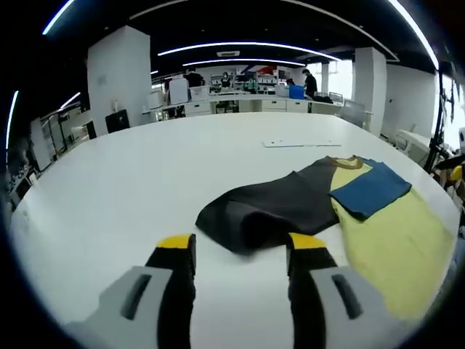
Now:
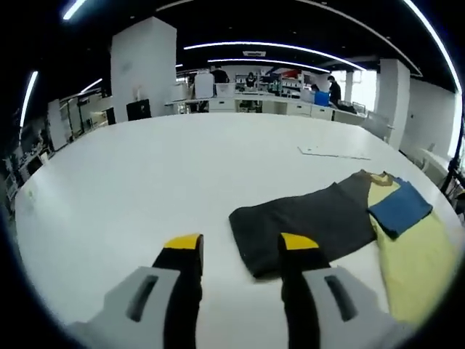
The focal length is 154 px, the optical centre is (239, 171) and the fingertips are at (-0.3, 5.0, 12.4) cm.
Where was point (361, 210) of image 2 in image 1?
[322, 194]
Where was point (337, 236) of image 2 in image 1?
[293, 221]
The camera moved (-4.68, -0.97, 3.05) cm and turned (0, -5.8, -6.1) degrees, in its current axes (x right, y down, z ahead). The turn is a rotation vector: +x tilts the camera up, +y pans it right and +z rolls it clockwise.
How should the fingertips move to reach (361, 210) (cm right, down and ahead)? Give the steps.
In image 1: (322, 194)
Lens distortion: too large to triangulate
Depth by eye ≈ 20.1 cm
Right of the camera ≈ 21.5 cm
Down from the camera ≈ 6.9 cm
From the fingertips = (right, down, depth) - fingertips = (21.5, 6.9, 20.1) - (-0.3, 5.0, 12.4) = (21.8, 1.9, 7.7) cm
Would the fingertips close on that exact spot? no
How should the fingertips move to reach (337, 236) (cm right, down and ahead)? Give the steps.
In image 1: (293, 221)
Lens distortion: too large to triangulate
Depth by eye ≈ 16.8 cm
Right of the camera ≈ 13.6 cm
Down from the camera ≈ 9.1 cm
From the fingertips = (right, down, depth) - fingertips = (13.6, 9.1, 16.8) - (-0.3, 5.0, 12.4) = (13.9, 4.1, 4.4) cm
Would the fingertips close on that exact spot? no
